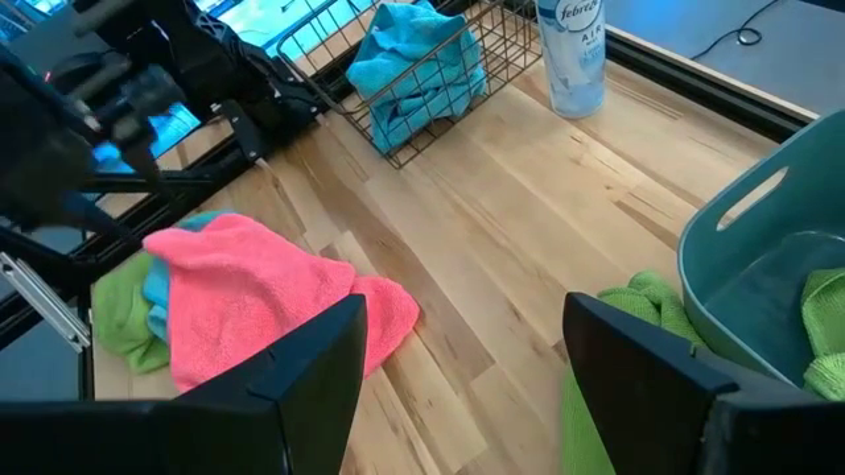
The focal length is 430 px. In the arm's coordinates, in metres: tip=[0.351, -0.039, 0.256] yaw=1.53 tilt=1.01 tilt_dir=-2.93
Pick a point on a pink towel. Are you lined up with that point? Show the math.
Pink towel: at (254, 285)
Where the gripper would land if lowered vertically: (573, 452)
Offset right in the image: about -0.297 m
Offset up in the image: about 0.169 m
Image right, in the arm's axes = (cos(yaw), sin(yaw)) = (cos(1.53), sin(1.53)) = (0.041, 0.999)
Image up, in the arm's axes = (-sin(yaw), cos(yaw)) = (-0.999, 0.041)
Move = offset right * image right + offset up * image up = -0.297 * (0.041, 0.999) + 0.169 * (-0.999, 0.041) = (-0.181, -0.290) m
New position = tip + move = (0.351, -0.039) + (-0.181, -0.290) = (0.170, -0.329) m
Length of the move = sqrt((-0.181)^2 + (-0.290)^2) = 0.342 m
Lined up (within 0.02 m)? 0.342 >= 0.02, so no
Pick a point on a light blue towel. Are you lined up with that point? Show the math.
Light blue towel: at (436, 91)
Where the gripper would land if lowered vertically: (573, 452)
Offset right in the image: about -0.081 m
Offset up in the image: about 0.368 m
Image right, in the arm's axes = (cos(yaw), sin(yaw)) = (cos(1.53), sin(1.53)) = (0.041, 0.999)
Image up, in the arm's axes = (-sin(yaw), cos(yaw)) = (-0.999, 0.041)
Move = offset right * image right + offset up * image up = -0.081 * (0.041, 0.999) + 0.368 * (-0.999, 0.041) = (-0.371, -0.066) m
New position = tip + move = (0.351, -0.039) + (-0.371, -0.066) = (-0.020, -0.105) m
Length of the move = sqrt((-0.371)^2 + (-0.066)^2) = 0.377 m
Lined up (within 0.02 m)? 0.377 >= 0.02, so no
